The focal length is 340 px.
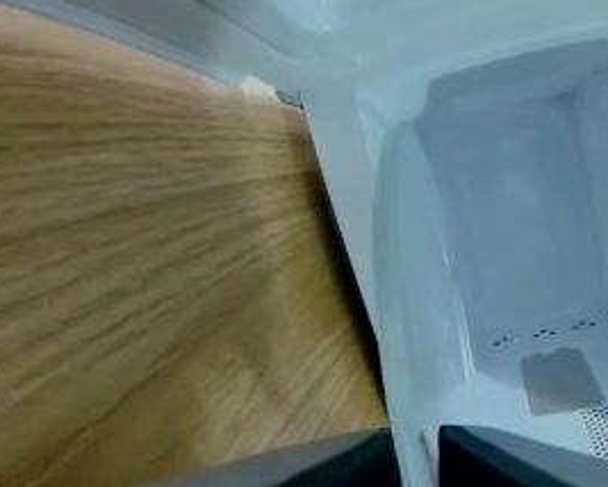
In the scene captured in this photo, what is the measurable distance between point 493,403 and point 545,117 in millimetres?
324

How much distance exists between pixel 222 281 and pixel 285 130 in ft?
0.33

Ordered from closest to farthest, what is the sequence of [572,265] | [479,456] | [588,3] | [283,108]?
1. [479,456]
2. [588,3]
3. [283,108]
4. [572,265]

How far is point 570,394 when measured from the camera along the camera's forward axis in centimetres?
23.1

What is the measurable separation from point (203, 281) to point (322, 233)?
96 mm

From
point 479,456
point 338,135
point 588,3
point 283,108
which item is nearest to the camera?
point 479,456

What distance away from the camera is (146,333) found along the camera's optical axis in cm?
10.1

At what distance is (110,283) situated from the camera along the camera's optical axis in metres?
0.10

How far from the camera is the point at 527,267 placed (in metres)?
0.36

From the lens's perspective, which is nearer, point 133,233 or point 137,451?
point 137,451

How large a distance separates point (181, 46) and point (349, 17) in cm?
5.8

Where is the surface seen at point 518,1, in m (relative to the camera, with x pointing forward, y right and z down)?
(0.100, 0.074, -0.097)

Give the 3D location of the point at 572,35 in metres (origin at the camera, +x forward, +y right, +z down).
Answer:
(0.119, 0.121, -0.107)

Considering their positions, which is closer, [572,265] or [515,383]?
[515,383]

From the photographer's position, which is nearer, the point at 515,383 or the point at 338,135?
the point at 338,135

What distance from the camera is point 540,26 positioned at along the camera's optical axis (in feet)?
0.38

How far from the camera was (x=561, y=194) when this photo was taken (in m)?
0.32

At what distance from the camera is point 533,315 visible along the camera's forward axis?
1.196 feet

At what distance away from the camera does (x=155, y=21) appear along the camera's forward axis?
95 millimetres

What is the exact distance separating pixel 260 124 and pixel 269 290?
0.08 metres

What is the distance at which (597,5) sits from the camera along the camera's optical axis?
0.307 feet

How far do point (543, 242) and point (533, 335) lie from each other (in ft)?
0.40

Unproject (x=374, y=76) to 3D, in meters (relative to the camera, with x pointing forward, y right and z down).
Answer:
(0.157, 0.030, -0.081)
